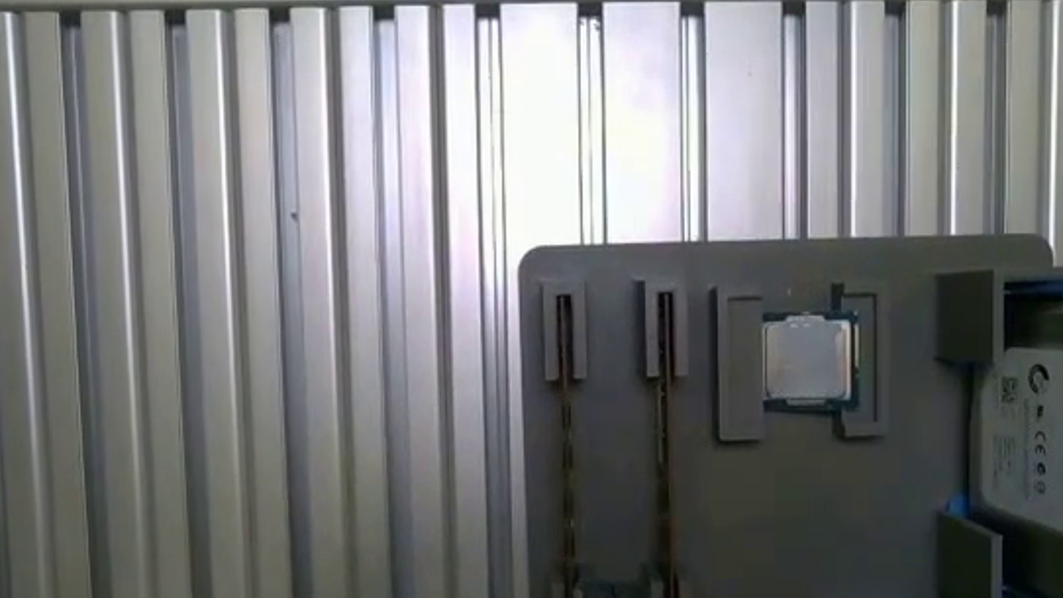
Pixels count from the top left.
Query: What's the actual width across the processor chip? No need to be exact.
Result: around 3 cm
